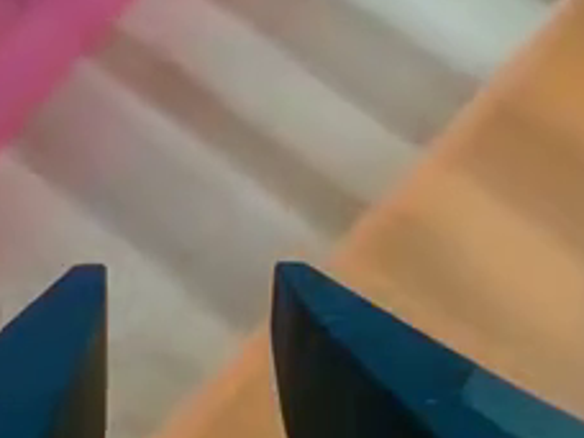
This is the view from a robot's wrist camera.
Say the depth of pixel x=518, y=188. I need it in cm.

29.8 centimeters.

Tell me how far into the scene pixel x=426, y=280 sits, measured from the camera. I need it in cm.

28.6 centimeters.

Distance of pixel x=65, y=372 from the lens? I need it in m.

0.072 meters.

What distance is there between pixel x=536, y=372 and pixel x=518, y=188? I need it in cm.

6.0 centimeters.

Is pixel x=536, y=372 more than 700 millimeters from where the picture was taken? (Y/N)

N.

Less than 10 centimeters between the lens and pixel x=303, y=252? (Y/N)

N.

